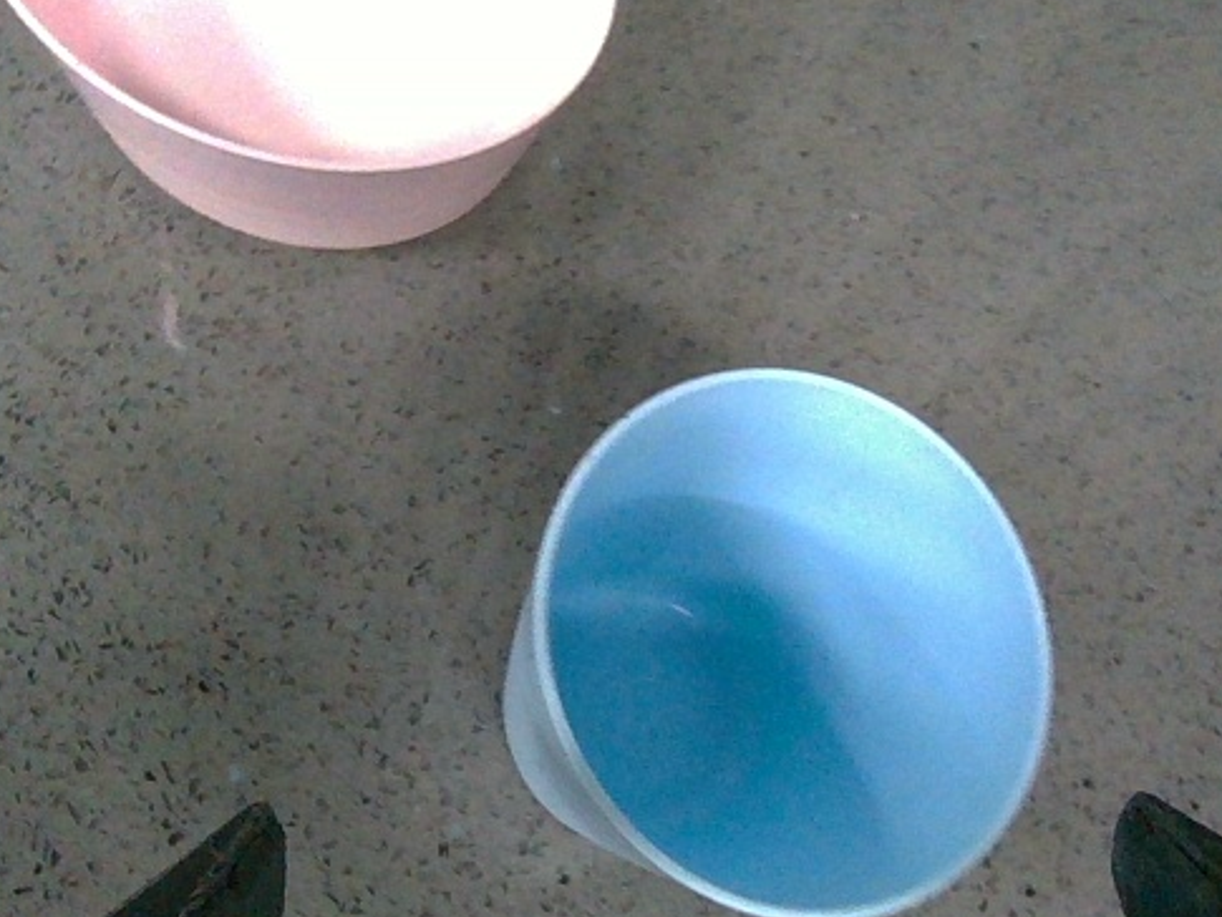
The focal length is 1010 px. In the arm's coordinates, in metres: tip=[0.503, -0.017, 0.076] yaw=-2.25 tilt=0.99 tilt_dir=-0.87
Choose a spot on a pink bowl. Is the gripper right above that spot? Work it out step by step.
Pink bowl: pixel (386, 197)
Where the gripper would land: (618, 868)
Offset right in the picture: about -0.039 m
Offset up in the picture: about 0.128 m
Picture right, in the arm's axes = (cos(yaw), sin(yaw)) = (cos(-2.25), sin(-2.25)) = (-0.628, -0.778)
Picture up, in the arm's axes = (-sin(yaw), cos(yaw)) = (0.778, -0.628)
Move = offset right * picture right + offset up * picture up = -0.039 * (-0.628, -0.778) + 0.128 * (0.778, -0.628) = (0.124, -0.050) m
New position = tip + move = (0.503, -0.017) + (0.124, -0.050) = (0.627, -0.067) m
Length of the move = sqrt(0.124^2 + (-0.050)^2) = 0.134 m
Lined up (within 0.02 m)? 0.134 >= 0.02, so no
